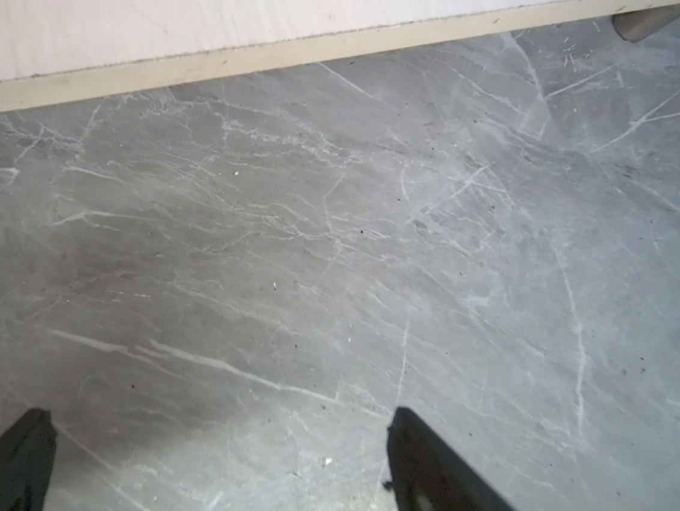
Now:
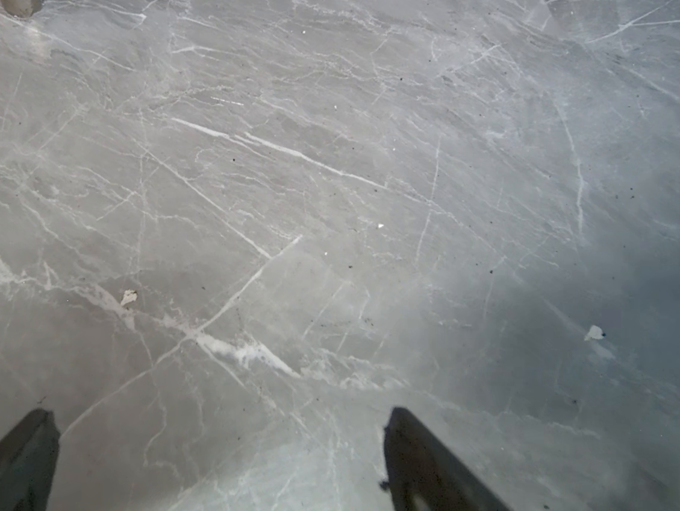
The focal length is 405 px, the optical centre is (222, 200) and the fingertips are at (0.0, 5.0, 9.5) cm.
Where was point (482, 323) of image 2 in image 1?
out of view
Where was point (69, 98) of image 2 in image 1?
out of view
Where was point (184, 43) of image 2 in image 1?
[71, 208]
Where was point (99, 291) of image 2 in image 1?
out of view
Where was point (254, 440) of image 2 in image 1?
out of view
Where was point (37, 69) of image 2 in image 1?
out of view
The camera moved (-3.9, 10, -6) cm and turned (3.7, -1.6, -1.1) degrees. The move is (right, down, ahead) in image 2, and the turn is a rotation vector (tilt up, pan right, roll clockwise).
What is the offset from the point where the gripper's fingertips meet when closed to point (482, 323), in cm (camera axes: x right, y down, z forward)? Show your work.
In image 1: out of view, so can't triangulate
Depth by eye ≈ 21.1 cm
Right of the camera ≈ 13.6 cm
Down from the camera ≈ 6.0 cm
Offset = (right, down, depth) - fingertips = (13.6, 6.0, 21.1) - (0.0, 5.0, 9.5) = (13.6, 1.0, 11.6) cm
Would the fingertips close on that exact spot? no
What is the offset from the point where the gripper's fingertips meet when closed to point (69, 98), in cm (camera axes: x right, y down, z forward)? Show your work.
In image 1: out of view, so can't triangulate
Depth by eye ≈ 21.6 cm
Right of the camera ≈ -8.2 cm
Down from the camera ≈ -5.1 cm
Offset = (right, down, depth) - fingertips = (-8.2, -5.1, 21.6) - (0.0, 5.0, 9.5) = (-8.2, -10.1, 12.1) cm
Would the fingertips close on that exact spot? no
